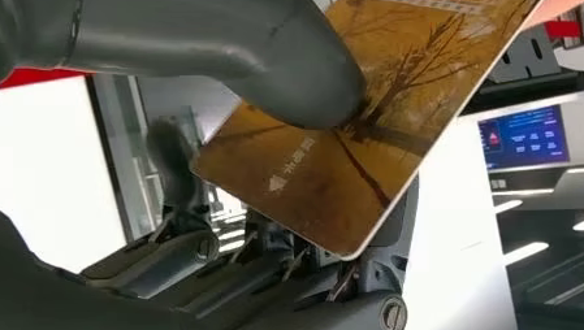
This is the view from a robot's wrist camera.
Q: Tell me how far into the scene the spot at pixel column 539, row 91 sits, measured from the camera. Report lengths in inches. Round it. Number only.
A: 44
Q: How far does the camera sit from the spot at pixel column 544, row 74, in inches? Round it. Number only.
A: 45
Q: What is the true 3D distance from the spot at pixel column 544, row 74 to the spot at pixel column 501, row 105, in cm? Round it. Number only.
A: 17
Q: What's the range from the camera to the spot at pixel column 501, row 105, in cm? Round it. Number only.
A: 106
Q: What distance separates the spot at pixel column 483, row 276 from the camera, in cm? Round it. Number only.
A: 336
